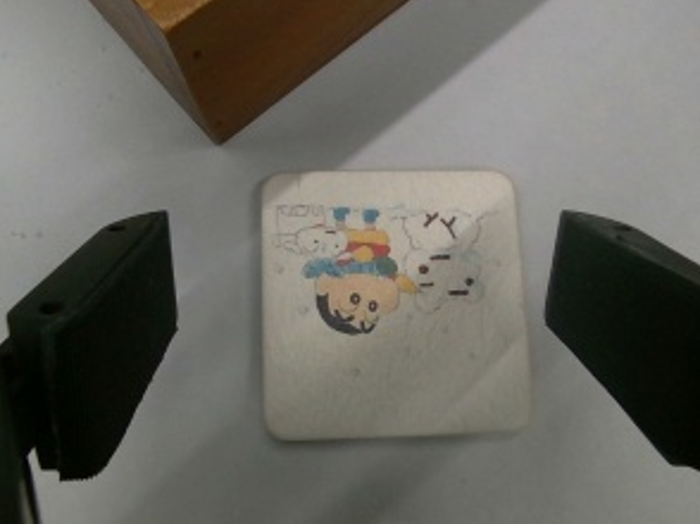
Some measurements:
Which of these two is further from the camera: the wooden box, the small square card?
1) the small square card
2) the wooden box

1

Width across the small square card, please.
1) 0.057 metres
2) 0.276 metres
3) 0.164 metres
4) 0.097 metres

1

